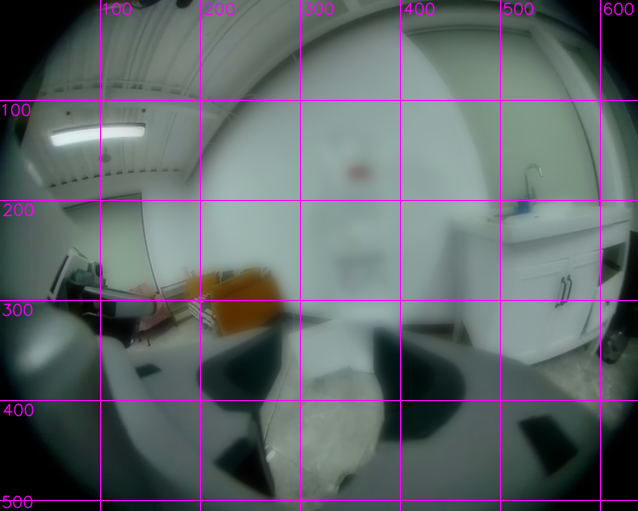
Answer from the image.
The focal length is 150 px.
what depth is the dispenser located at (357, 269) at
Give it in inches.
26.7 inches
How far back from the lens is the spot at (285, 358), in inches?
40.8 inches
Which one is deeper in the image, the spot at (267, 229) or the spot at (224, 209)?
The spot at (224, 209)
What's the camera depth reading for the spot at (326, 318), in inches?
52.5 inches
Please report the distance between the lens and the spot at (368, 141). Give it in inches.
24.2 inches
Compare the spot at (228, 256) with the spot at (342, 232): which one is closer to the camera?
The spot at (342, 232)
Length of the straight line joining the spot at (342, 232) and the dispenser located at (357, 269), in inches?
7.3 inches
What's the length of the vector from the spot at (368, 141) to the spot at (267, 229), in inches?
46.9 inches
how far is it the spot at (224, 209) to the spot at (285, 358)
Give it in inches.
78.4 inches
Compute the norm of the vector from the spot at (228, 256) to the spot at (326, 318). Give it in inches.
66.8 inches
